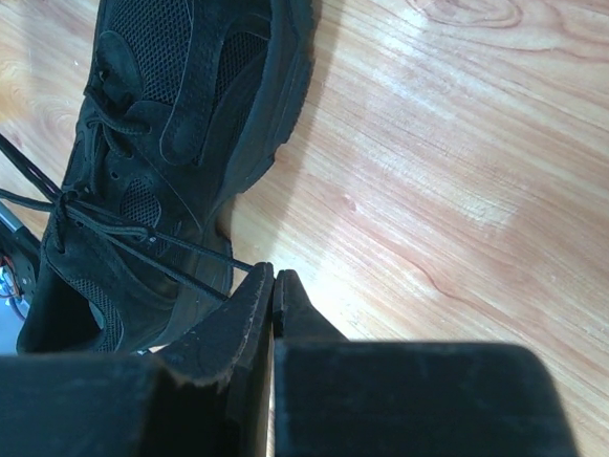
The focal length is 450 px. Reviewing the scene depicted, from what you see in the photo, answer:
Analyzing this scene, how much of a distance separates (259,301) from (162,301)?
0.146 m

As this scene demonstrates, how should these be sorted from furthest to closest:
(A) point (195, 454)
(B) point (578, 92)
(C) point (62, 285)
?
(C) point (62, 285)
(B) point (578, 92)
(A) point (195, 454)

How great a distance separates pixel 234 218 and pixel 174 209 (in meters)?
0.078

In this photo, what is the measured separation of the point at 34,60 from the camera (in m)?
0.354

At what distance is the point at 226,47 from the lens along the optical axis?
16.9 cm

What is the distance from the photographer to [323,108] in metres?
0.213

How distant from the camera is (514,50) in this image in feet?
0.520

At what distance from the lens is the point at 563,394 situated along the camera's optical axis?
0.644 feet

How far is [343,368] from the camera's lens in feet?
0.109

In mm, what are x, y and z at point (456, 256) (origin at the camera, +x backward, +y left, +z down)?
(-202, -67, 12)

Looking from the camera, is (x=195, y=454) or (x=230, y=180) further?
(x=230, y=180)

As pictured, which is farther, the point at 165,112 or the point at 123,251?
the point at 123,251

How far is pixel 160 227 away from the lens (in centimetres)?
20.7

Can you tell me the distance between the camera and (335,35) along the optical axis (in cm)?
19.5

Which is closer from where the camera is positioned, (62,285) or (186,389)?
(186,389)

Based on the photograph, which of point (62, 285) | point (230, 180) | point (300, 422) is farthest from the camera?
point (62, 285)

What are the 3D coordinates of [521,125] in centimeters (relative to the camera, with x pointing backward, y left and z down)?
(-16.6, -8.0, -3.8)

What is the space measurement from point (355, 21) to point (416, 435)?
7.37 inches

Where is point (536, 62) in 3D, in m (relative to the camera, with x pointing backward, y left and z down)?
(-0.156, -0.080, -0.058)

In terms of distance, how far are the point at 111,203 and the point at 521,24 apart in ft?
0.588

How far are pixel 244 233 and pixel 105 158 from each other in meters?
0.103

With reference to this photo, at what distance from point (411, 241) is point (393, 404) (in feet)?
0.610

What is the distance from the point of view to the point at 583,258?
0.561 ft
